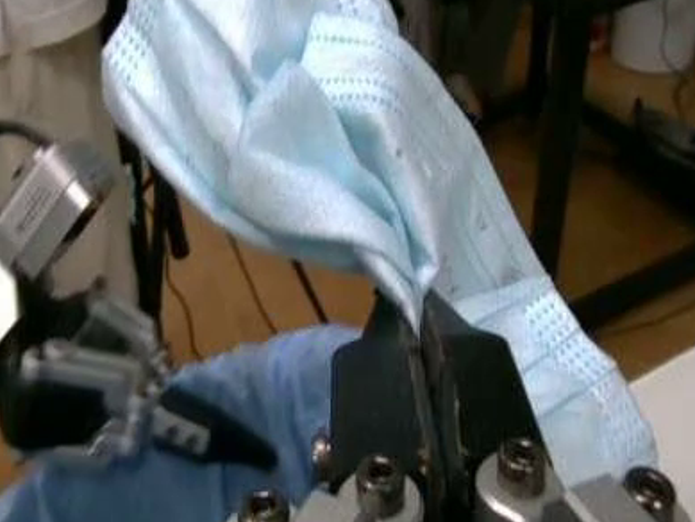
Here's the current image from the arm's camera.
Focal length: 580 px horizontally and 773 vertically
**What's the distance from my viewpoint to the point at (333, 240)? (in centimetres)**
14.1

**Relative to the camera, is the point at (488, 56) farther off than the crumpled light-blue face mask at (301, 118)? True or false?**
true

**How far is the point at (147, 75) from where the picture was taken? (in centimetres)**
15.7

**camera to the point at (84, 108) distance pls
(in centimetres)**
74.7

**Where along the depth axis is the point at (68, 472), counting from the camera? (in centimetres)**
25.9

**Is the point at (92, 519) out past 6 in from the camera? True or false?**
true

